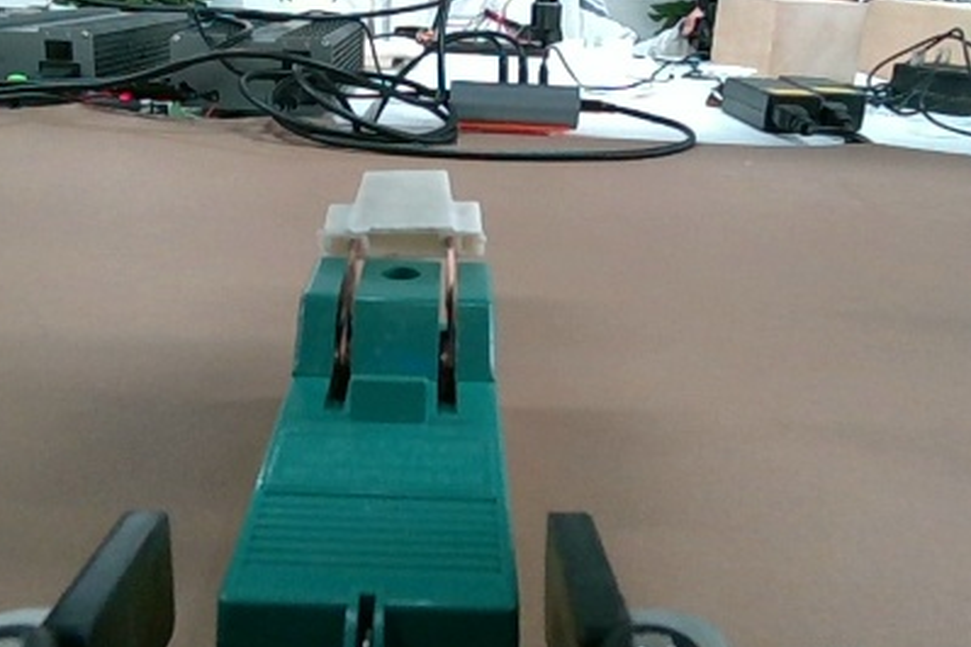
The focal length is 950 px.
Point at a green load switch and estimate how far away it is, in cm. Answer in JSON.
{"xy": [373, 555], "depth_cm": 14.2}
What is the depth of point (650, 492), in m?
0.217
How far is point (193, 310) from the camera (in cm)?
31.5
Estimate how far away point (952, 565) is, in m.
0.193
